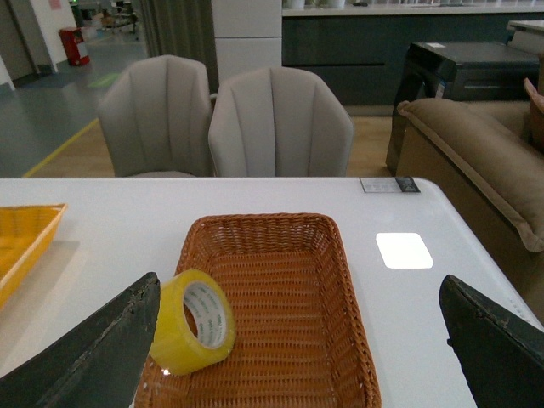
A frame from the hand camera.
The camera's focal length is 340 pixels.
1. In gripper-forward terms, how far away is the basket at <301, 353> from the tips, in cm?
Roughly 20.3 cm ahead of the tips.
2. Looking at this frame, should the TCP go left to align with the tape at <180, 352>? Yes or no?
yes
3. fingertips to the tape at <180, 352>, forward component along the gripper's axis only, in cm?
Estimated 15.2 cm.
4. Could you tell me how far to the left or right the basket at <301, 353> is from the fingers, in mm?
Close to 29 mm to the right.
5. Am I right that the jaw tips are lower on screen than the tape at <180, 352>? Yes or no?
No.
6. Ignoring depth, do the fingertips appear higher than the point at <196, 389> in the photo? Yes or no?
Yes.
